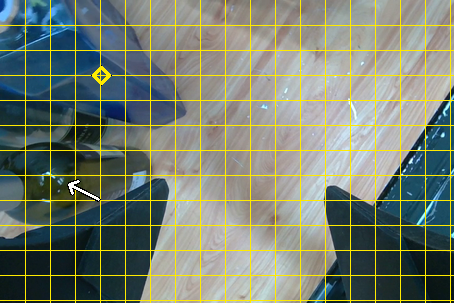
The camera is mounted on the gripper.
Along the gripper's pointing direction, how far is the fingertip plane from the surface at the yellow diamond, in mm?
78 mm.
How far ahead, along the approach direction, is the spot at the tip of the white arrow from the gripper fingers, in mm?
43 mm.
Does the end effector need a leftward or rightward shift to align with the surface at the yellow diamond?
Left.
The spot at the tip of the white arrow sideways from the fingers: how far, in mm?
150 mm left.
